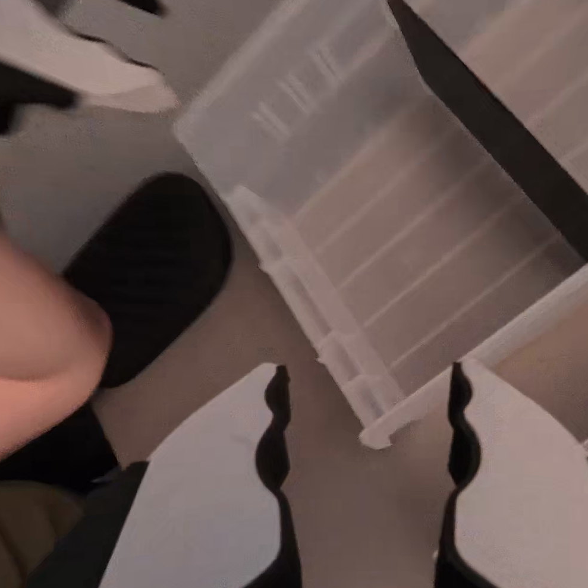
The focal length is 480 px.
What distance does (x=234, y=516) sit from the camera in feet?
0.250

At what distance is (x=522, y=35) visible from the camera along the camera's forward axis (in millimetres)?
326

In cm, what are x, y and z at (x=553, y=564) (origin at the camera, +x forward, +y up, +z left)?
(5.9, -4.0, -3.8)

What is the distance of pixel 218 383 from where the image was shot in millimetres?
378

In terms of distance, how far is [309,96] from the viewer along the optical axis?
329 mm

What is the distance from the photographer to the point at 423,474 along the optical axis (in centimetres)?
27.3

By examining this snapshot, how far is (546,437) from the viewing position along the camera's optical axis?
0.086 meters

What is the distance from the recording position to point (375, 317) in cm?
32.2

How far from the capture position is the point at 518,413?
9.4cm

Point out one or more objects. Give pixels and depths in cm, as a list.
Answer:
- pale worktop (360, 554): 27.8 cm
